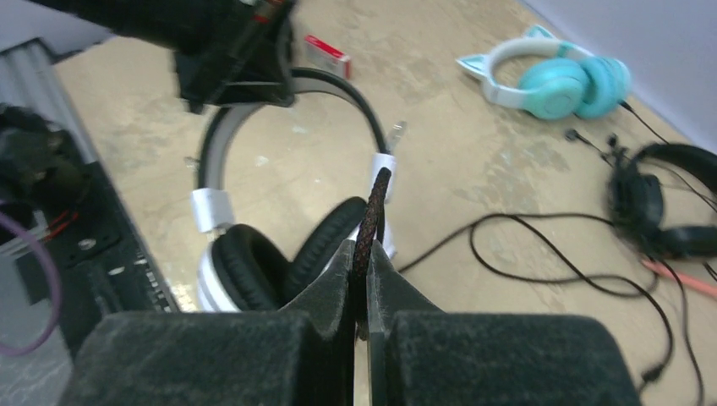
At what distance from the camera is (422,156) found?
51.6cm

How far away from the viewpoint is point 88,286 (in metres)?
0.43

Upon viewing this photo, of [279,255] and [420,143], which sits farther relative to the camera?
[420,143]

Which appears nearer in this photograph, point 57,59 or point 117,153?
point 117,153

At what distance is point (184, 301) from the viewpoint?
0.44 meters

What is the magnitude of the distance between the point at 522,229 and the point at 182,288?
433mm

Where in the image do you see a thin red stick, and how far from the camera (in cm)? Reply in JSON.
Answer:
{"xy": [683, 280], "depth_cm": 44.8}

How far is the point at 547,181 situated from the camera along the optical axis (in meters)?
0.50

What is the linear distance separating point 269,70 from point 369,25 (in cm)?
41.7

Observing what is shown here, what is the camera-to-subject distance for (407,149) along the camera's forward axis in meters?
0.52

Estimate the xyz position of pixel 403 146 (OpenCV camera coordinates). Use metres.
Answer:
(0.054, -0.088, 0.521)

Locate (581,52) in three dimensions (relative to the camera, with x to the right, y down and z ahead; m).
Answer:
(0.325, -0.236, 0.546)

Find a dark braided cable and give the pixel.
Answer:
[372,211]

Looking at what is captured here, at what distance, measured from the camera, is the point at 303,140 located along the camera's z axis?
1.712 feet

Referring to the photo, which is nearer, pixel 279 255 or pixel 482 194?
pixel 279 255

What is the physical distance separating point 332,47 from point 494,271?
0.39 meters

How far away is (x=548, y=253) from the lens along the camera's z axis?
46.5 cm

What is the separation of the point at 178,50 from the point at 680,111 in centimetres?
66.9

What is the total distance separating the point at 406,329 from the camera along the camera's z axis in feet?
0.11
